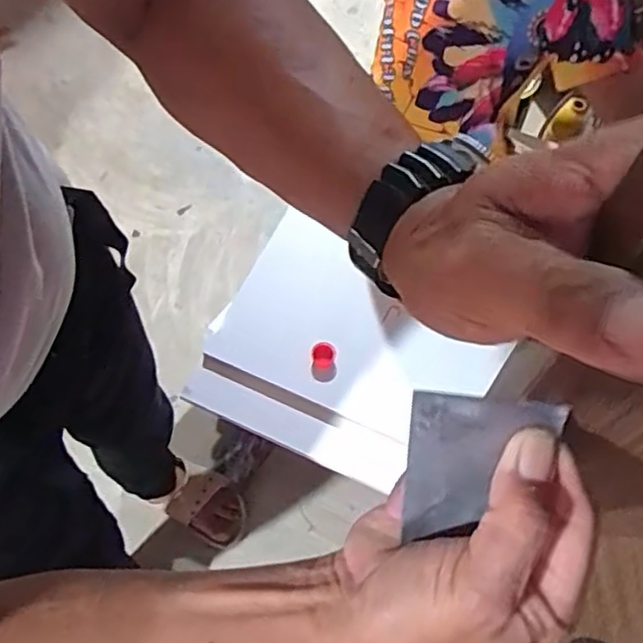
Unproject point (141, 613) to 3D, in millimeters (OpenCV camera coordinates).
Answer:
(-85, 138, 303)

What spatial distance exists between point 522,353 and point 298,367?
0.962m

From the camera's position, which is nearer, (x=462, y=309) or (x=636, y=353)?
(x=636, y=353)

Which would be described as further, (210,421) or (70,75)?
(70,75)

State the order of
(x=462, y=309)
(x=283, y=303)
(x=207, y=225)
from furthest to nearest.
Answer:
(x=207, y=225), (x=283, y=303), (x=462, y=309)

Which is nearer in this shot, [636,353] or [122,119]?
[636,353]

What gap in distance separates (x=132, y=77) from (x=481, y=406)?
1777 millimetres

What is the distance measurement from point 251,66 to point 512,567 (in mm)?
240

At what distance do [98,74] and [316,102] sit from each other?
168.3 cm

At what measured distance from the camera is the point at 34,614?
30.8cm

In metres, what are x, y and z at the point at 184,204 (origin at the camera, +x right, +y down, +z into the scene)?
(-0.348, -0.296, 1.631)

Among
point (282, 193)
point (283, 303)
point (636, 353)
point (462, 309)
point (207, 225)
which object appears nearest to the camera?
point (636, 353)

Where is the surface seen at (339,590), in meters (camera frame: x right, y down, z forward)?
(0.008, 0.118, 0.283)

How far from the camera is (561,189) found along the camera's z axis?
17.3 cm

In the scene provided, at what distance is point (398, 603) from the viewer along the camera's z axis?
0.824 feet

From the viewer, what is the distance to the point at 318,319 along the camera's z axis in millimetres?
1255

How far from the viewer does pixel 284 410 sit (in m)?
1.182

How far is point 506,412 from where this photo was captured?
24.9cm

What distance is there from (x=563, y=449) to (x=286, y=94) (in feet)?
0.626

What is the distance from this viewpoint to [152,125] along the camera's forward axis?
1712mm

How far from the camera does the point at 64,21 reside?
1.712 metres

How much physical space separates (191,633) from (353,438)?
0.869 metres

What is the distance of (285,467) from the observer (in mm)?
1314
